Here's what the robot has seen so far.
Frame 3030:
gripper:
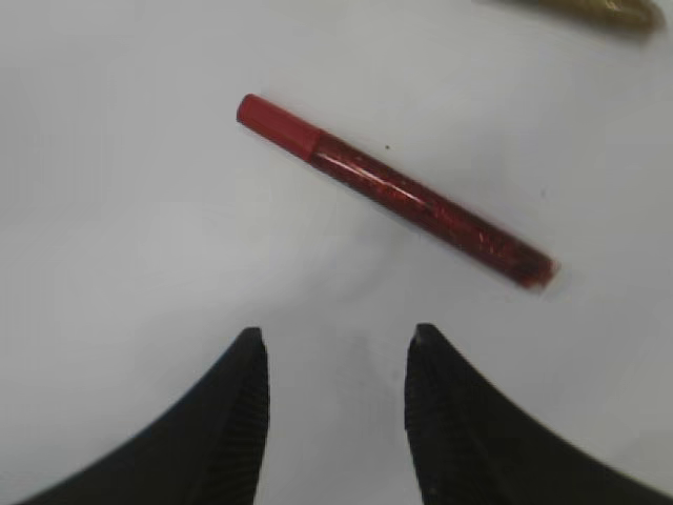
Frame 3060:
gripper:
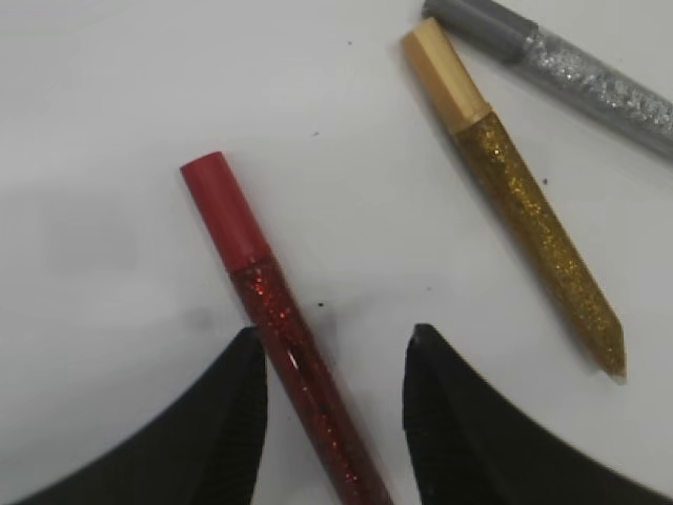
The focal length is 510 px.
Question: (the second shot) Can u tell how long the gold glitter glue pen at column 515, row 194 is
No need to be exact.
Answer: My estimate is 13 centimeters.

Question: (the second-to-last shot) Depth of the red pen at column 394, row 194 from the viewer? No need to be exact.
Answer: 19 centimeters or so.

